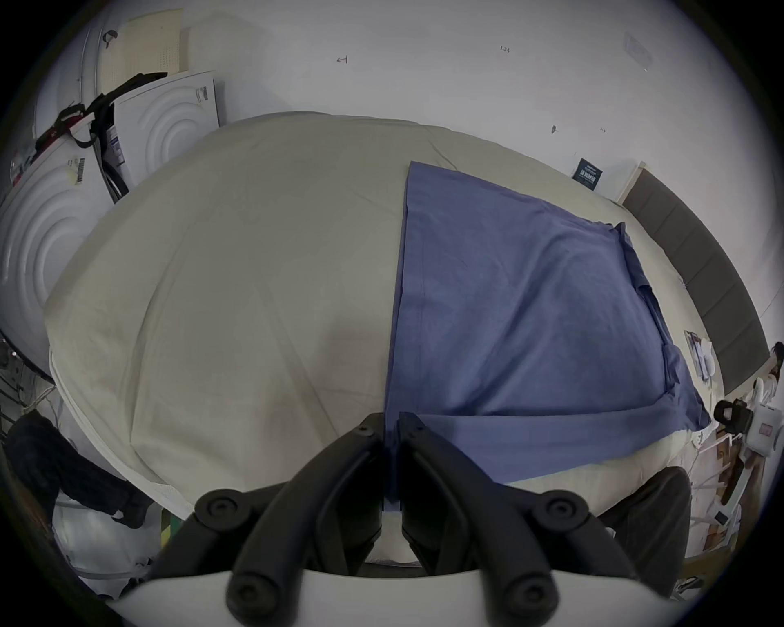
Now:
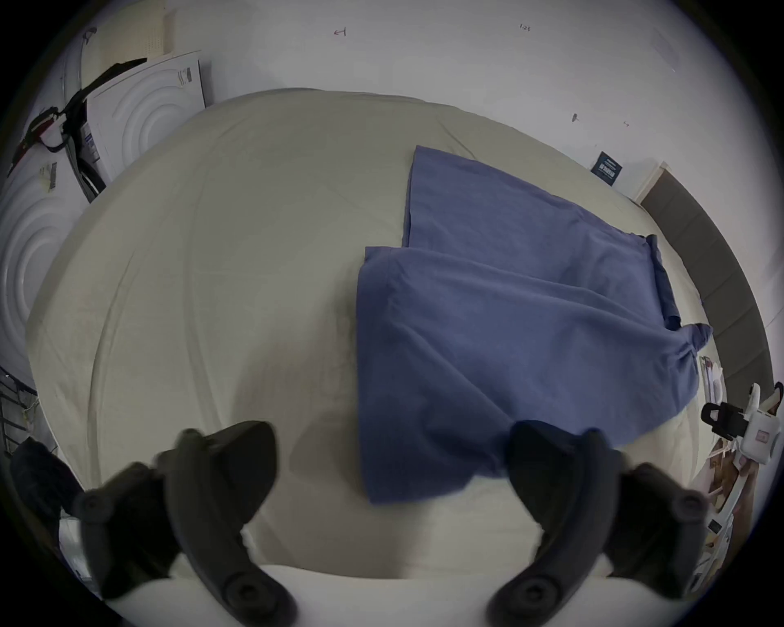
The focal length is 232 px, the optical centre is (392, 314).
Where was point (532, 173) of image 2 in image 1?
[506, 179]
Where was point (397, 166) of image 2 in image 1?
[397, 175]
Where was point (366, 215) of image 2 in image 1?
[379, 205]
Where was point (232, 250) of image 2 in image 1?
[285, 223]
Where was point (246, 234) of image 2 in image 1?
[294, 214]
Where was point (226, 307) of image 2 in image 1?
[286, 254]
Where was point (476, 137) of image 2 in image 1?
[460, 153]
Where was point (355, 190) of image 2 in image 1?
[369, 190]
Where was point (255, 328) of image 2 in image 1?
[309, 265]
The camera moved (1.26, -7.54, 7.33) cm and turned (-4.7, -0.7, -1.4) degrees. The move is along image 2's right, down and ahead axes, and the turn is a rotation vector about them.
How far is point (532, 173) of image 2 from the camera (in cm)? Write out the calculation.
Same point in image 1: (506, 179)
Lens distortion: too large to triangulate
Estimated depth ≈ 32.8 cm
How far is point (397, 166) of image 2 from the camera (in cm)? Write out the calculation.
Same point in image 1: (397, 175)
Lens distortion: too large to triangulate
Estimated depth ≈ 24.1 cm
